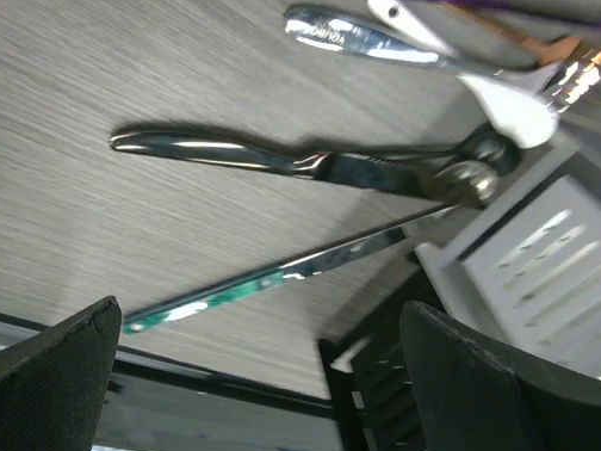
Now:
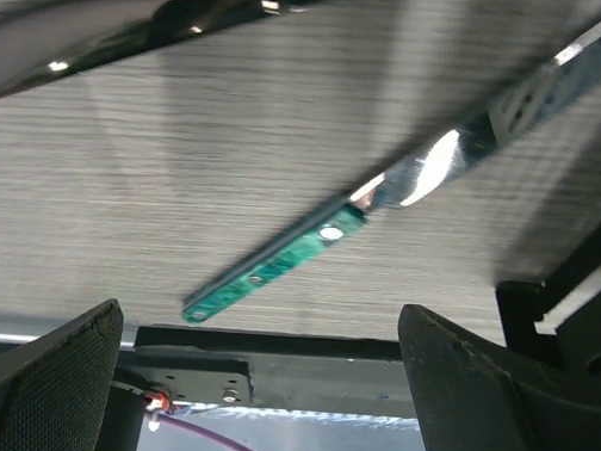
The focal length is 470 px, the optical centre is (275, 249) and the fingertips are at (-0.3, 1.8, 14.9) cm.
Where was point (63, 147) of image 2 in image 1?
[155, 190]
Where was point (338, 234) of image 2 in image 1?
[268, 284]
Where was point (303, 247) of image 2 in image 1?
[246, 288]
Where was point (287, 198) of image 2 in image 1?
[249, 258]
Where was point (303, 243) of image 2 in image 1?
[247, 286]
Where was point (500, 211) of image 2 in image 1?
[337, 293]
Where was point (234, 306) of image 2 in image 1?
[159, 326]
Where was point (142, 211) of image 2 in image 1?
[161, 242]
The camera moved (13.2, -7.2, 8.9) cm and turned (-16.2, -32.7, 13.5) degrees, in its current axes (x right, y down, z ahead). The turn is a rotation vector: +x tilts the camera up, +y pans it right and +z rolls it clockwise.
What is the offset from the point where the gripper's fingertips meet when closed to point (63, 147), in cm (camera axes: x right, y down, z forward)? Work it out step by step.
Same point in image 1: (155, 190)
Lens distortion: small
Corrected for the turn = (155, 190) rotated by (16.2, 32.7, -13.5) degrees = (402, 41)
Shift in x = 402 - 63 = 339 px
Pixels from centre = 402 - 275 = 127 px
Depth = (focal length · move right - pixels from centre · move ahead) / shift = (470 · 13.2 - 127 · 8.9) / 339 = (6204 - 1130.3) / 339 = 5073.7 / 339 = 15.0 cm
Right of the camera = (x - centre x) · depth / focal length = (63 - 275) · 15.0 / 470 = -6.8 cm
Down from the camera = (y - centre y) · depth / focal length = (147 - 249) · 15.0 / 470 = -3.3 cm
From the fingertips = (right, down, depth) - fingertips = (-6.8, -3.3, 15.0) - (-0.3, 1.8, 14.9) = (-6.5, -5.1, 0.1) cm
Between the fingers? no
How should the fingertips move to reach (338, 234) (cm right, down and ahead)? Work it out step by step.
Same point in image 1: (268, 284)
Lens distortion: small
Corrected for the turn = (268, 284) rotated by (16.2, 32.7, -13.5) degrees = (562, 105)
Shift in x = 562 - 338 = 224 px
Pixels from centre = 562 - 275 = 287 px
Depth = (focal length · move right - pixels from centre · move ahead) / shift = (470 · 13.2 - 287 · 8.9) / 224 = (6204 - 2554.3) / 224 = 3649.7 / 224 = 16.3 cm
Right of the camera = (x - centre x) · depth / focal length = (338 - 275) · 16.3 / 470 = 2.2 cm
Down from the camera = (y - centre y) · depth / focal length = (234 - 249) · 16.3 / 470 = -0.5 cm
From the fingertips = (right, down, depth) - fingertips = (2.2, -0.5, 16.3) - (-0.3, 1.8, 14.9) = (2.5, -2.3, 1.4) cm
Between the fingers? no
